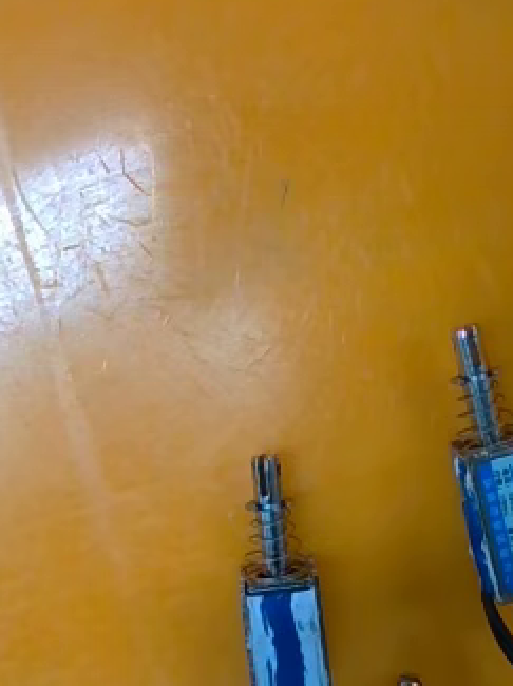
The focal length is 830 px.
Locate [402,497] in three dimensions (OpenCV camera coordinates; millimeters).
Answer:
(30, 32, 168)

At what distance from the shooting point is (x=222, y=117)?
0.542 ft

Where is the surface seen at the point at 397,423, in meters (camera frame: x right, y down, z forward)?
(0.029, 0.016, 0.167)

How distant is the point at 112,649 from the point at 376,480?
0.217ft

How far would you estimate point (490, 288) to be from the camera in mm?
165

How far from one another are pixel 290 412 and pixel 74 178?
0.063m

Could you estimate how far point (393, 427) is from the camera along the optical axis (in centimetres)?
16.7

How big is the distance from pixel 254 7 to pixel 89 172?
0.045 metres

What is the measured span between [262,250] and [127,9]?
0.052 meters

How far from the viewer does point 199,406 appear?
0.168 metres

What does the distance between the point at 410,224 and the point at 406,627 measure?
83mm

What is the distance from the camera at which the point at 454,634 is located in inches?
6.64

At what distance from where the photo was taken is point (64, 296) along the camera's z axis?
168mm

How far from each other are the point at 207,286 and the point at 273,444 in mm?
34

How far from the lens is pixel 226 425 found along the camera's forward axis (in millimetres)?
168

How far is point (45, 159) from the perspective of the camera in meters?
0.167

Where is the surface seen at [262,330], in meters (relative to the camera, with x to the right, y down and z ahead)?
(0.001, -0.002, 0.167)

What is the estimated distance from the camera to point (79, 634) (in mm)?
171
